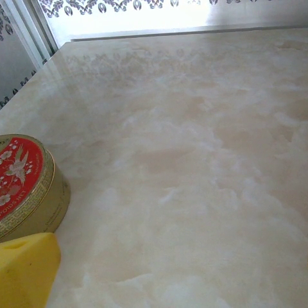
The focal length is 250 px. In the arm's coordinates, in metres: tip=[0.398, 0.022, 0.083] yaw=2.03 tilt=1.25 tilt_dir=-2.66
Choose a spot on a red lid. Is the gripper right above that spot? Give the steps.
Red lid: at (15, 188)
Going straight down, the gripper lands at: (191, 302)
Error right in the image ≈ -0.113 m
Error up in the image ≈ 0.058 m
Image right, in the arm's axes = (cos(yaw), sin(yaw)) = (cos(2.03), sin(2.03)) = (-0.443, 0.896)
Image up, in the arm's axes = (-sin(yaw), cos(yaw)) = (-0.896, -0.443)
Move = error right * image right + error up * image up = -0.113 * (-0.443, 0.896) + 0.058 * (-0.896, -0.443) = (-0.002, -0.127) m
Goal = tip + move = (0.398, 0.022) + (-0.002, -0.127) = (0.396, -0.105) m
Distance to move = sqrt((-0.002)^2 + (-0.127)^2) = 0.127 m
Lined up (within 0.02 m)? 0.127 >= 0.02, so no
